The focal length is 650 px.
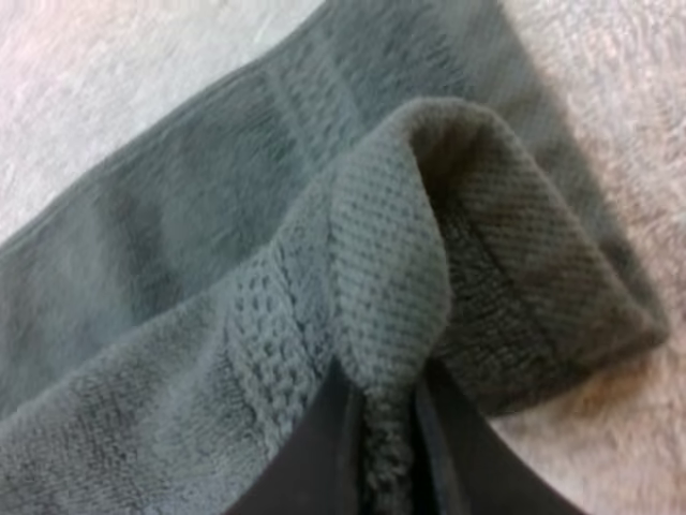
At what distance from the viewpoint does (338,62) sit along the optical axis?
0.151m

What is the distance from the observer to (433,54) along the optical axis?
0.453 feet

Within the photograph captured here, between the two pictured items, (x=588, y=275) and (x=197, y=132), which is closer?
(x=588, y=275)

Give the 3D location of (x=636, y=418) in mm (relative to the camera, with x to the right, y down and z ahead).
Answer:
(63, 33, 145)

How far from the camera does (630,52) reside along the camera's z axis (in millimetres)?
147

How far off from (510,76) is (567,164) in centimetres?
2.1

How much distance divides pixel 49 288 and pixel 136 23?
9.5 centimetres

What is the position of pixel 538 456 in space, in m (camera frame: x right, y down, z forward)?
(0.044, 0.044, 0.154)

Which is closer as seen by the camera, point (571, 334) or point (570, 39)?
point (571, 334)

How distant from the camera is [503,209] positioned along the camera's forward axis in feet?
0.393

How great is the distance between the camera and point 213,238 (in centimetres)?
16.4

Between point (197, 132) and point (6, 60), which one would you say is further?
point (6, 60)

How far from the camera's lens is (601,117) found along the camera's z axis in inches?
5.90

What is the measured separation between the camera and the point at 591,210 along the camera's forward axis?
12.2 cm

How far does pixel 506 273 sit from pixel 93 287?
117mm

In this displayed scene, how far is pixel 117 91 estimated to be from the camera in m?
0.228

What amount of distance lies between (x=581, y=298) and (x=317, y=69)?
0.081 meters
